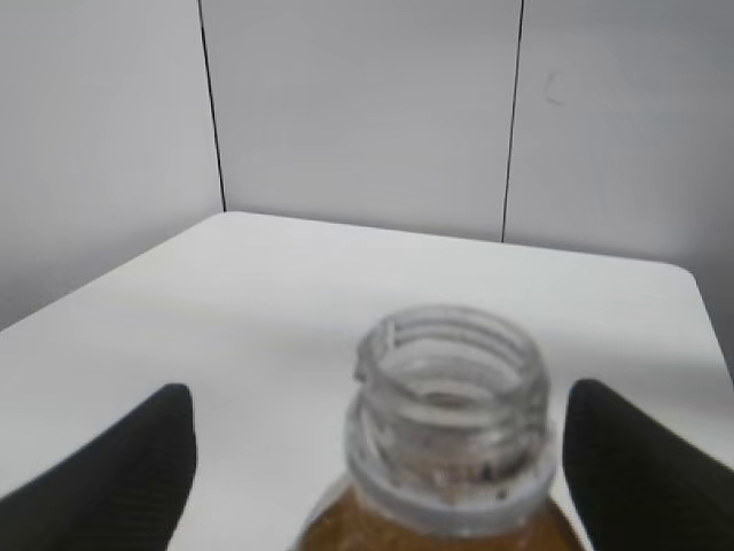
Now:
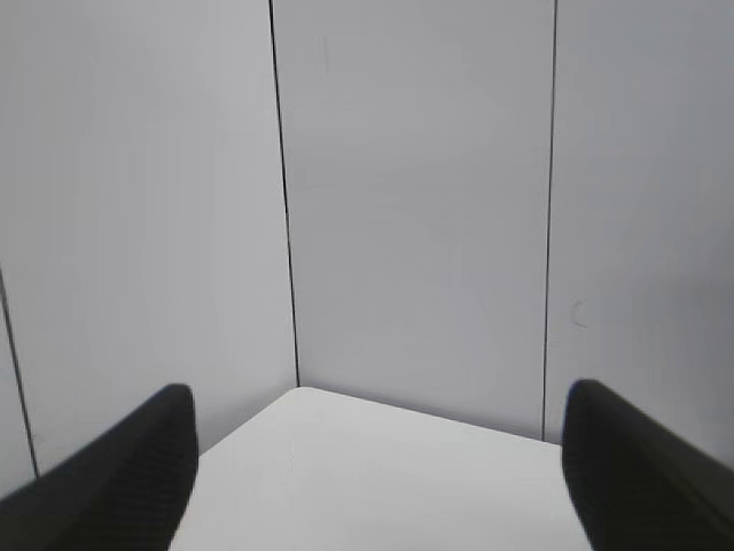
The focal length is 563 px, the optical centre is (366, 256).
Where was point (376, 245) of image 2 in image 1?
[312, 24]
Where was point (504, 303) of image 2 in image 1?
[466, 85]
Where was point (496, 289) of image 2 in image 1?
[457, 68]
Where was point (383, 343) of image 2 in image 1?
[322, 152]
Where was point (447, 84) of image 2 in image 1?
out of view
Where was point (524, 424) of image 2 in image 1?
[483, 228]
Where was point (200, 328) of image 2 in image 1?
[91, 116]
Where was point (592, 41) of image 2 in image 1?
out of view
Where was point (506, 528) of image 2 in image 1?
[475, 311]
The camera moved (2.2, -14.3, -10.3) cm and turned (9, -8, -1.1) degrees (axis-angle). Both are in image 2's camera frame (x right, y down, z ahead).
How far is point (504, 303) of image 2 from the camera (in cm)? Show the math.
Match in image 1: (466, 85)
Lens distortion: small
With the camera's turn undone = (466, 85) rotated by (-9, 8, 1.1) degrees = (547, 176)
Disparity in y = 176 - 303 = -127 px
Pixels from centre = 176 - 256 = -80 px
Depth = (focal length * move down - pixels from centre * move ahead) / disparity = (563 * (-14.3) - (-80) * (-10.3)) / (-127) = (-8050.9 - 824) / (-127) = -8874.9 / (-127) = 69.9 cm
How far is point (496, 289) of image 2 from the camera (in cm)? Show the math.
Match in image 1: (457, 68)
Lens distortion: small
With the camera's turn undone = (457, 68) rotated by (-9, 8, 1.1) degrees = (538, 160)
Disparity in y = 160 - 289 = -129 px
Pixels from centre = 160 - 256 = -96 px
Depth = (focal length * move down - pixels from centre * move ahead) / disparity = (563 * (-14.3) - (-96) * (-10.3)) / (-129) = (-8050.9 - 988.8) / (-129) = -9039.7 / (-129) = 70.1 cm
